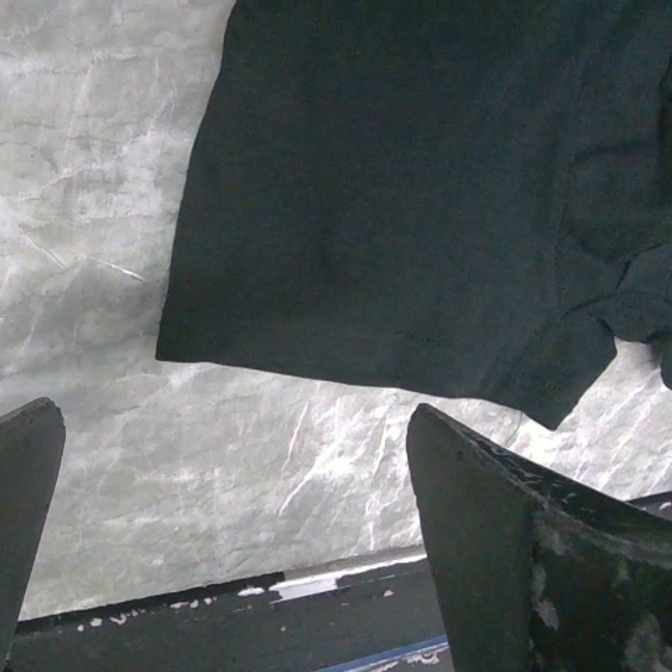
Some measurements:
Would the black cloth near (507, 182) remain out ahead of the end effector after it moves 18 centimetres forward? (Y/N) -> N
Operator question: is the black cloth near (507, 182) on the right of the gripper? (Y/N) -> Y
